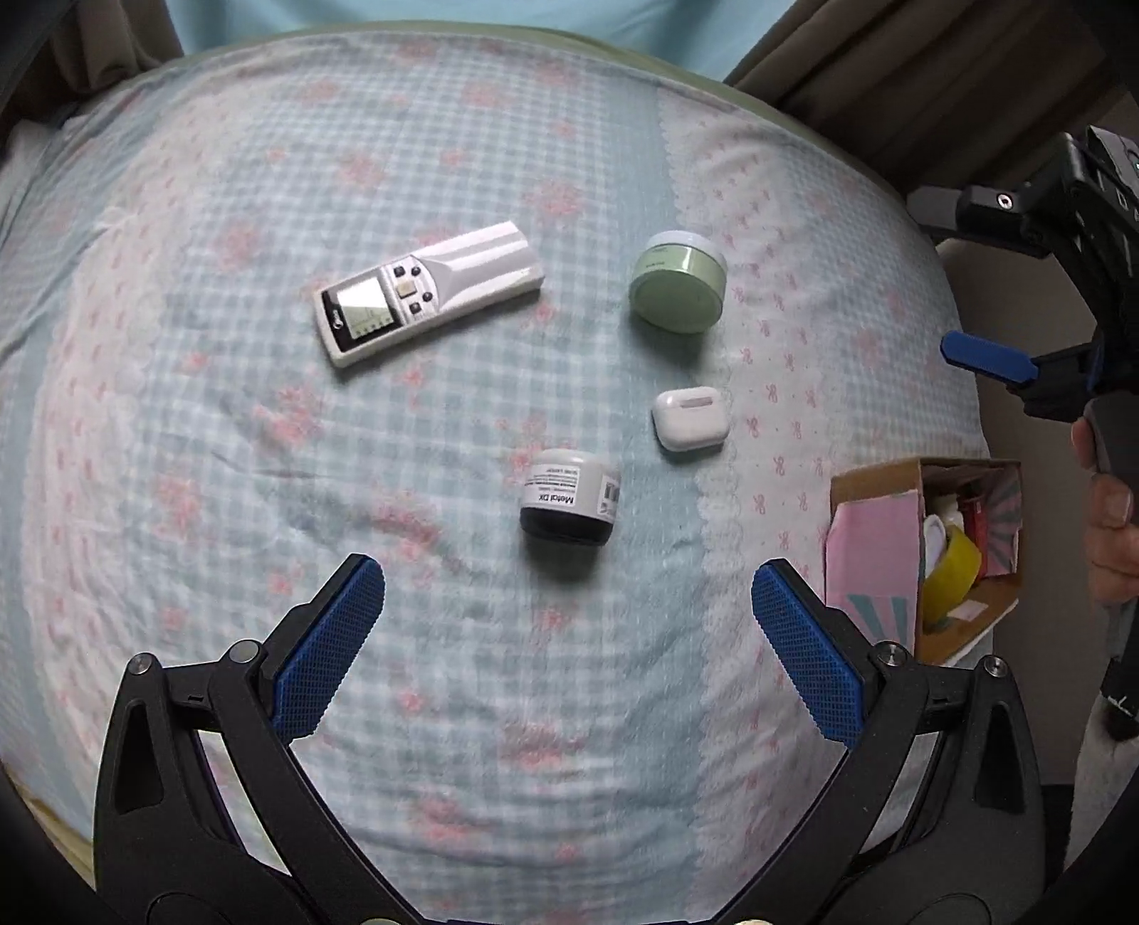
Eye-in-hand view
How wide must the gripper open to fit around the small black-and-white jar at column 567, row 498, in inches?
2.1 in

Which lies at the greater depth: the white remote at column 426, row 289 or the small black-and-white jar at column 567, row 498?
the white remote

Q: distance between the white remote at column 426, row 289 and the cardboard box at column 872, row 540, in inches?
14.8 in

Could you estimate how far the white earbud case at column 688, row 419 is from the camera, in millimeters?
297 mm

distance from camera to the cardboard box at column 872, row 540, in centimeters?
27.9 cm

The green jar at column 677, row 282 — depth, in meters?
0.276 m

